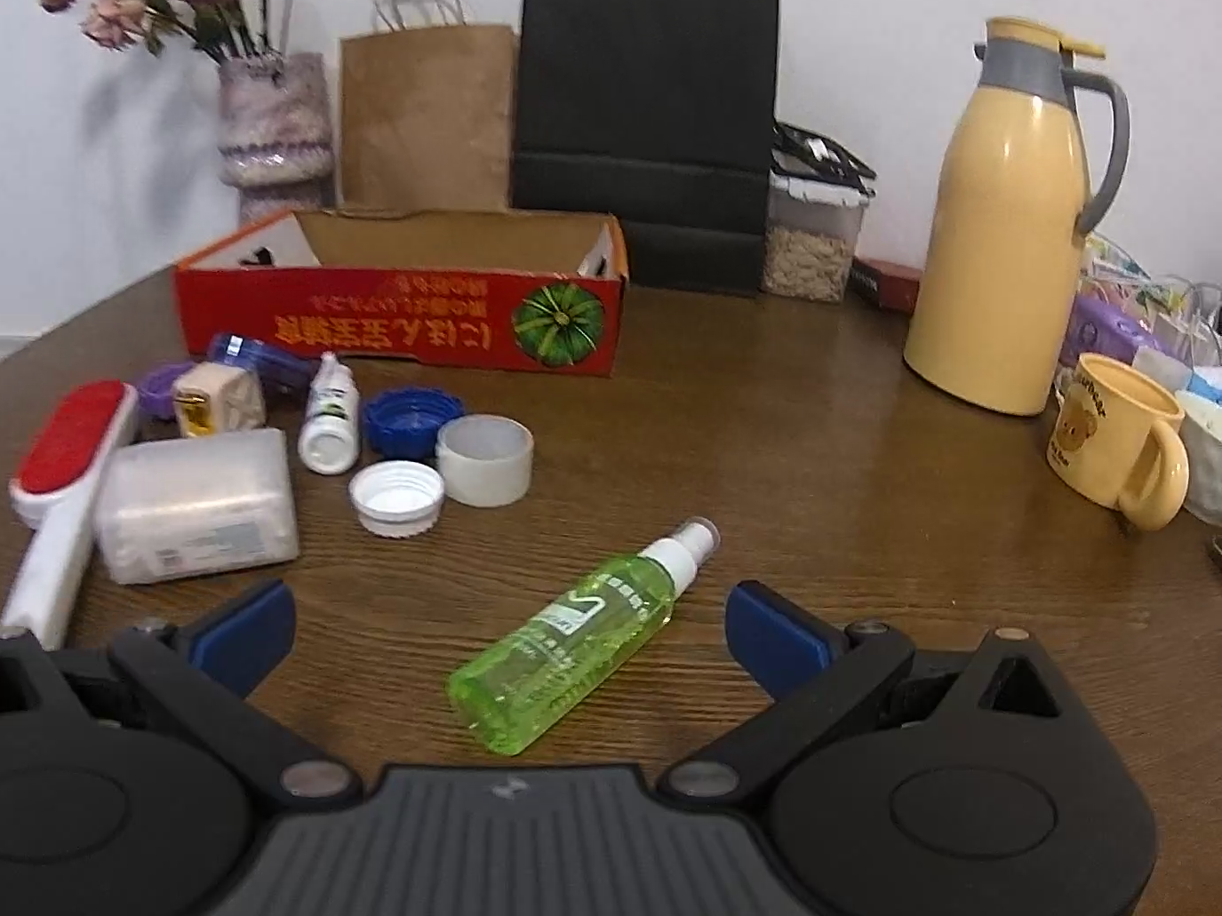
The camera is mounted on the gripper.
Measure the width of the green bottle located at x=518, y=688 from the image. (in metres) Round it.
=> 0.03
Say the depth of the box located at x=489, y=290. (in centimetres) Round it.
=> 41
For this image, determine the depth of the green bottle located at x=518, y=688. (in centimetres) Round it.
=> 18
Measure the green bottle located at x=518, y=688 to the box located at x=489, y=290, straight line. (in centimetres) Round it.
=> 28
